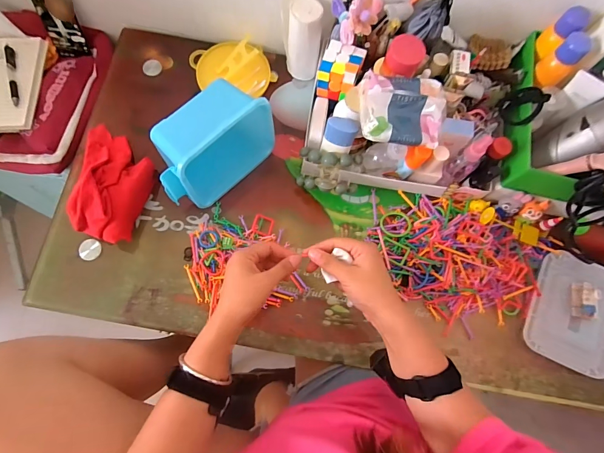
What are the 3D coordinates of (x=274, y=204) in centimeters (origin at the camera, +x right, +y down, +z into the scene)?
(-4.9, -3.7, 59.7)

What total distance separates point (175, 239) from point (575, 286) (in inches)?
24.62

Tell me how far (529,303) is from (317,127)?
42.5 cm

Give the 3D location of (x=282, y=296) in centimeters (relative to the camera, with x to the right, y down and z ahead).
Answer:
(-3.1, 10.9, 52.0)

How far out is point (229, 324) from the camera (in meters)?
0.370

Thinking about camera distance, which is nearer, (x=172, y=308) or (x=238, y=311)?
(x=238, y=311)

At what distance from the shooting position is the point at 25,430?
0.956 feet

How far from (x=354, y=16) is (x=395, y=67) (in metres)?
0.087

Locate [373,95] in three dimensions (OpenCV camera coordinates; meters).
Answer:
(0.089, -0.165, 0.457)

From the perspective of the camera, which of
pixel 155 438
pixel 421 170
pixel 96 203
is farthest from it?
pixel 421 170

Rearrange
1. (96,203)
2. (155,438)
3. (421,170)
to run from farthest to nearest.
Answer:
(421,170) → (96,203) → (155,438)

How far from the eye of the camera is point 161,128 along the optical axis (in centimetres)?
48.6

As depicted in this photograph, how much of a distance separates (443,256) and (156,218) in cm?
46.3

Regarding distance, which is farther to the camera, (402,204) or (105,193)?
(402,204)

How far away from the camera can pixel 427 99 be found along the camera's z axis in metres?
0.472

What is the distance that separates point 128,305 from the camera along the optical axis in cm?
50.2

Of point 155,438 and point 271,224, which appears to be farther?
point 271,224

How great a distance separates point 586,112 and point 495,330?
0.325 m

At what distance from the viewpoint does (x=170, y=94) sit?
63.5 cm

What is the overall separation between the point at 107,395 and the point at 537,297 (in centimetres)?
61.0

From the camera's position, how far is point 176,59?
25.35 inches

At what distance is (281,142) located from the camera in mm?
612

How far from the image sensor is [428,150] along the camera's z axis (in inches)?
19.72
